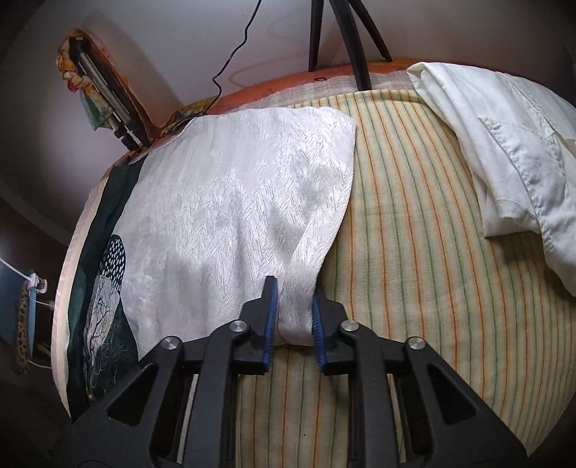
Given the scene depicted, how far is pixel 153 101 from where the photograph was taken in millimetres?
322

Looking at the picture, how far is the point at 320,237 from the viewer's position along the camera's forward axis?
125mm

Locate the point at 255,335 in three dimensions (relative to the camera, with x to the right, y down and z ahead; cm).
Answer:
(-1.3, 4.2, 7.7)

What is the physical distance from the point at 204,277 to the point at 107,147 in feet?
1.87

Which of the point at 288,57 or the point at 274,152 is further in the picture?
the point at 288,57

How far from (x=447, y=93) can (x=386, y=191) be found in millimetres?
101

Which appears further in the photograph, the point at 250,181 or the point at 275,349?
the point at 250,181

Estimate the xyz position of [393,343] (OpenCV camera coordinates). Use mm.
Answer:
(40, 45, 70)

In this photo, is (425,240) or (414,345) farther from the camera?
(425,240)

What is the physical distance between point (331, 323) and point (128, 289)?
0.21 m

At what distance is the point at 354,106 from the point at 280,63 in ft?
0.60

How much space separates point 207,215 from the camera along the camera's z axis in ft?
0.61

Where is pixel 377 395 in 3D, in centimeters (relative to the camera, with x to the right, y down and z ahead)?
(2.4, 4.7, 4.4)

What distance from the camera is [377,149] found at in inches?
6.17

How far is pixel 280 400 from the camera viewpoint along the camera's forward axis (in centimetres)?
9.7

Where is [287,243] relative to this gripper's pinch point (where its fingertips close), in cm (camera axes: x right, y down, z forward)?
(-0.2, -2.6, 1.2)

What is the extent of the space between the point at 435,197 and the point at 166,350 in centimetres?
16.5

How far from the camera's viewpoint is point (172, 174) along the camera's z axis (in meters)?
0.24

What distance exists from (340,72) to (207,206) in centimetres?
26.0

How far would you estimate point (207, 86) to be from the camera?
1.042 feet

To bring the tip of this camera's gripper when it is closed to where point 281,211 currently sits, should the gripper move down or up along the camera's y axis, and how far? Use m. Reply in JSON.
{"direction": "up", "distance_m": 0.047}

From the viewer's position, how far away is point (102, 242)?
247mm

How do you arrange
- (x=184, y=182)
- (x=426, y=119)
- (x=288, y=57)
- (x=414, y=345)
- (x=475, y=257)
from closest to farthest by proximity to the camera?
(x=414, y=345) < (x=475, y=257) < (x=426, y=119) < (x=184, y=182) < (x=288, y=57)

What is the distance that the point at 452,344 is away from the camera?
0.263 ft

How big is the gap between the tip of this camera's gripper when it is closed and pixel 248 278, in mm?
29

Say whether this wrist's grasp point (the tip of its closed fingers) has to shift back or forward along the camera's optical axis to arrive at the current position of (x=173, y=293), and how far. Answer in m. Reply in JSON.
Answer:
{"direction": "forward", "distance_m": 0.028}

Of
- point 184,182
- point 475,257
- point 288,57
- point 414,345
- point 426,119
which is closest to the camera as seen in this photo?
point 414,345
